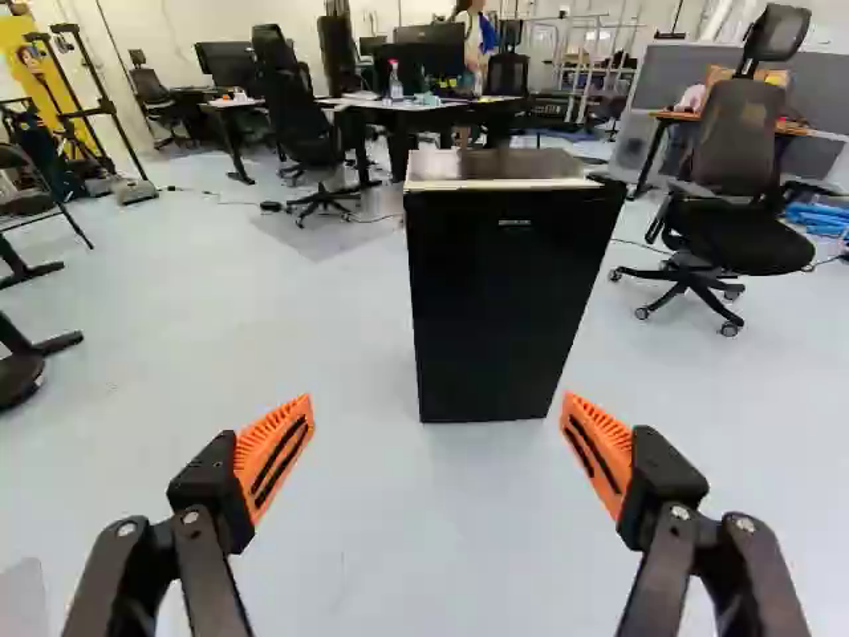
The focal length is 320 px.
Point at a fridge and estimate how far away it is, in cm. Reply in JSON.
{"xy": [512, 292], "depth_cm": 78.3}
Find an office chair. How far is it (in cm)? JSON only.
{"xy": [742, 146], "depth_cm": 126.9}
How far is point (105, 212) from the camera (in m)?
2.769
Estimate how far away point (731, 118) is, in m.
1.248
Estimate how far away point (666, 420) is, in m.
1.128
